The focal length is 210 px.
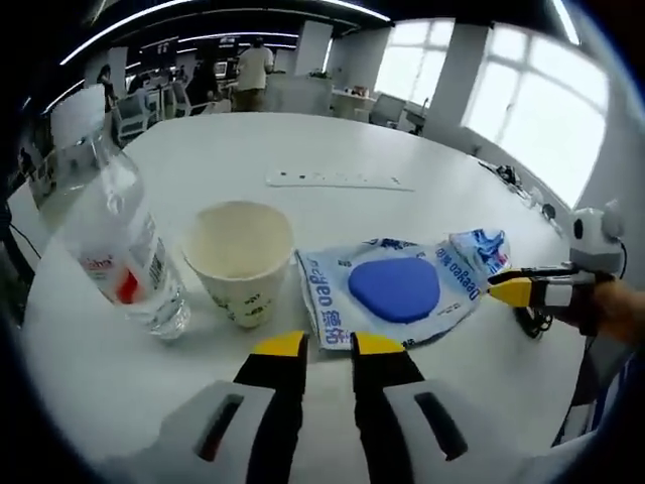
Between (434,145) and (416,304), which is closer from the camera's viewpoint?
(416,304)

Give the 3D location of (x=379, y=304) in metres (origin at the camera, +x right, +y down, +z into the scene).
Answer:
(0.046, 0.059, 0.185)

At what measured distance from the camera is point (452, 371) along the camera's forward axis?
153 millimetres

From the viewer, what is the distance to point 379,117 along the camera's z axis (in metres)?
2.56

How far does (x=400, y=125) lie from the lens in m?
2.65

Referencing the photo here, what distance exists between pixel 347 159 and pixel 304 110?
3.680 feet

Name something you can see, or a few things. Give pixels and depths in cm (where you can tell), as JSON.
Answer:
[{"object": "white table", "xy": [323, 141], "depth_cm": 52.6}, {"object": "white power strip", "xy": [339, 180], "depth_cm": 37.1}, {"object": "white pouch", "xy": [396, 292], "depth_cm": 19.7}, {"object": "paper cup", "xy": [240, 258], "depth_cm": 16.3}, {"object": "clear plastic bottle", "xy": [115, 242]}]

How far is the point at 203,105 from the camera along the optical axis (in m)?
1.64

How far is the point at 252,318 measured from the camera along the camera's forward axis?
5.59 inches

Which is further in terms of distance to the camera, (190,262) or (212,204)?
(212,204)

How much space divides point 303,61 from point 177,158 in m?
5.73

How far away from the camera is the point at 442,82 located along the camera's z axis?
6.810 feet

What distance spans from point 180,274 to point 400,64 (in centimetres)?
445.1

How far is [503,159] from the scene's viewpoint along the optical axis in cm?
163.9

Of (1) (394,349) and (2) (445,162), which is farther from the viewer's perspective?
(2) (445,162)

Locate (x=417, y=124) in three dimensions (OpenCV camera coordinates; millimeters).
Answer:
(1228, -1594, 2454)

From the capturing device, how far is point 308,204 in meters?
0.30

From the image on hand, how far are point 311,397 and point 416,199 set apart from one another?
381 millimetres
